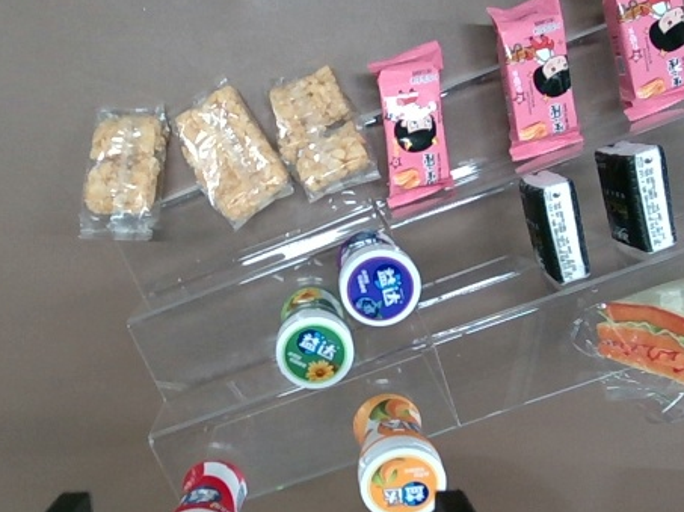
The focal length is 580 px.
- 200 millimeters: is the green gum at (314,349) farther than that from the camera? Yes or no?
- Yes
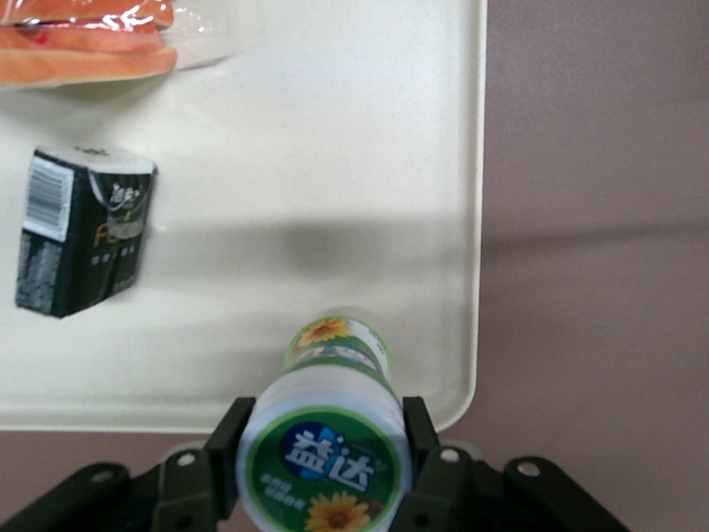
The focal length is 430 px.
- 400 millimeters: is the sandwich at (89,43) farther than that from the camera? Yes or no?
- No
